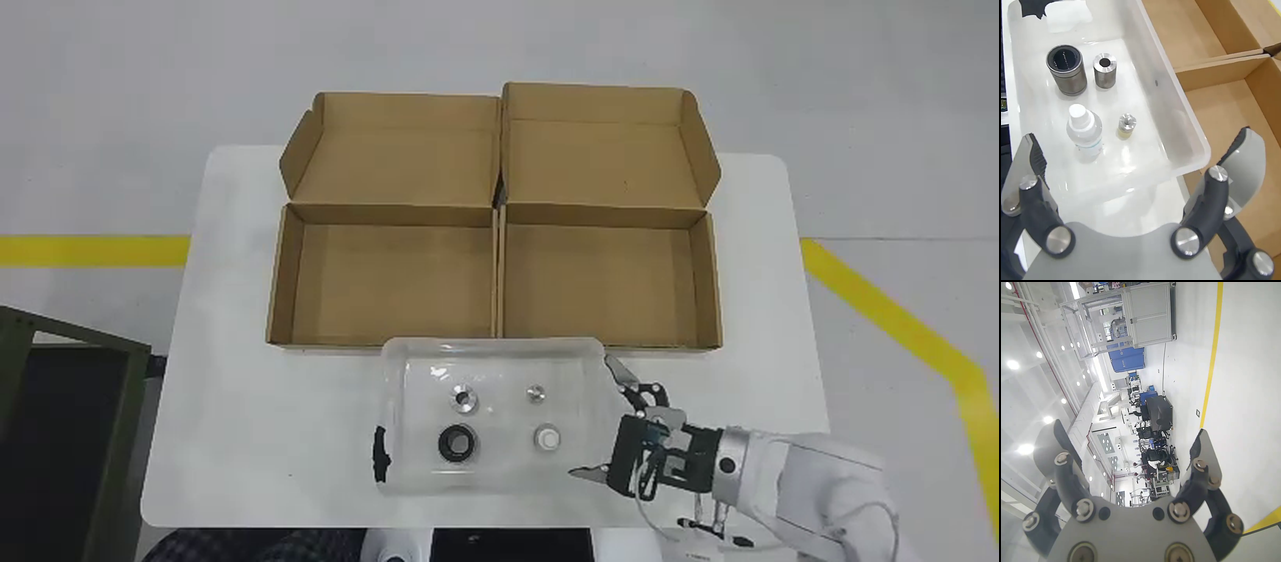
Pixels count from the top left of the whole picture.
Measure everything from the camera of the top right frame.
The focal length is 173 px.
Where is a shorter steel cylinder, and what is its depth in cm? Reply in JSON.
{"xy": [1104, 71], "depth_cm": 27.4}
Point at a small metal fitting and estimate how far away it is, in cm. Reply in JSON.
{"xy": [1126, 125], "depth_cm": 25.2}
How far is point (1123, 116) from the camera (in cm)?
25.4
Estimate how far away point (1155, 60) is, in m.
0.254
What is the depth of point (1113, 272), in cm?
5.0
